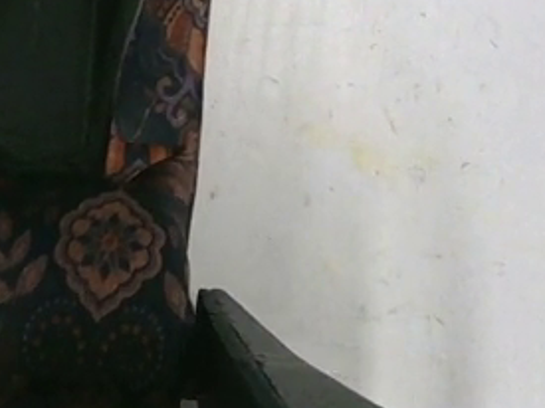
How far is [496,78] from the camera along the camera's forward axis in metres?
0.192

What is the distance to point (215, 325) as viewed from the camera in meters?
0.122

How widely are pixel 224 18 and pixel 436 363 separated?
7.9cm

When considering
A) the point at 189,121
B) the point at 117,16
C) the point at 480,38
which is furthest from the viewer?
the point at 480,38

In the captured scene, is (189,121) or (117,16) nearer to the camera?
(117,16)

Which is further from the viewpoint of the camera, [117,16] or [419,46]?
[419,46]

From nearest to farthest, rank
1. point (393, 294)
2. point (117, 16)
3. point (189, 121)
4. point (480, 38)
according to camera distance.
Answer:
point (117, 16) < point (189, 121) < point (393, 294) < point (480, 38)

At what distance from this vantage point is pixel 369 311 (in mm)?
170

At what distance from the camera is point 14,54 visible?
4.52 inches

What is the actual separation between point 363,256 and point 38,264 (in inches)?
2.88

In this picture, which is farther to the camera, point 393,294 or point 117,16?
point 393,294

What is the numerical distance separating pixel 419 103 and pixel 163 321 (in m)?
0.086

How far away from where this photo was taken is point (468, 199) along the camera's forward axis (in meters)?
0.183

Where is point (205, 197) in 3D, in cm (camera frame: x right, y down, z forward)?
(-1.3, -0.1, 16.5)

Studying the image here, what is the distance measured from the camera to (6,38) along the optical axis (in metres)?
0.112

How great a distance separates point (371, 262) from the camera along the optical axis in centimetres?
17.3

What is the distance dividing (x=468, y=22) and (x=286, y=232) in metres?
0.063

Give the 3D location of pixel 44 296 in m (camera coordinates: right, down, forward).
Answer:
(-0.032, 0.013, 0.118)

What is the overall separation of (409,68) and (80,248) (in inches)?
3.62

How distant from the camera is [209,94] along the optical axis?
171mm

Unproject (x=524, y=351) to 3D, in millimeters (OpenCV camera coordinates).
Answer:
(47, 29, 178)

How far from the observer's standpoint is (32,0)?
0.359 ft
